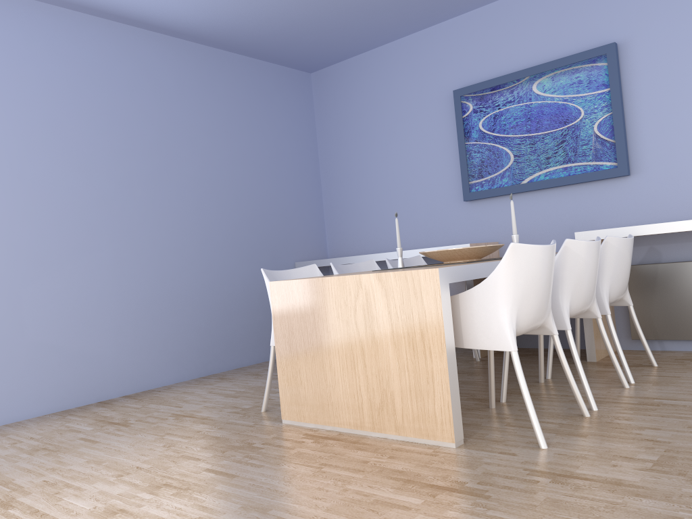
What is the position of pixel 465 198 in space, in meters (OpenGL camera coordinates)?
(0.96, 0.49, -4.83)

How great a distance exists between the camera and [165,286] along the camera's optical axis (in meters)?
4.52

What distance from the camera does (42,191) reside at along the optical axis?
3890 millimetres

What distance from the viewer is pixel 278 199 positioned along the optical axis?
18.0 feet

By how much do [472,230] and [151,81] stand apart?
2766 mm

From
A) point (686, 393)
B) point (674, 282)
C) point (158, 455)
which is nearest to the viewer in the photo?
point (158, 455)

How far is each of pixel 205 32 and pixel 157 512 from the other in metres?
3.82

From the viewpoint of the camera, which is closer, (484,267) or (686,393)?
(484,267)

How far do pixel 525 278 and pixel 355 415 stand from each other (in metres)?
0.98

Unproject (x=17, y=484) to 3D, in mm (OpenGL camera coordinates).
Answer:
(-1336, -916, -2435)

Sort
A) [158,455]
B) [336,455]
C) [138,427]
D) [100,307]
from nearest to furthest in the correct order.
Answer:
[336,455] → [158,455] → [138,427] → [100,307]

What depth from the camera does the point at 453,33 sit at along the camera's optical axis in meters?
4.90

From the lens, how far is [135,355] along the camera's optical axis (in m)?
4.29

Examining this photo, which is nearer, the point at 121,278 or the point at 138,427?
the point at 138,427

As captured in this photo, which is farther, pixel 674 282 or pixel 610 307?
pixel 610 307

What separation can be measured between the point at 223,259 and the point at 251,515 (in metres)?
3.23

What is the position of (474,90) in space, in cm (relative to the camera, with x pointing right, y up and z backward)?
(101, 133, -472)

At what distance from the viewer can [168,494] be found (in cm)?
216

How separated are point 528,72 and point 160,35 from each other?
2.82 meters

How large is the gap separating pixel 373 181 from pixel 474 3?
171cm

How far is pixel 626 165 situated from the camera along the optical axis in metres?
4.03

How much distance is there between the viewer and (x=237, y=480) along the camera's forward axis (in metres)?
2.24

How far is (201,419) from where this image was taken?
3.26 meters
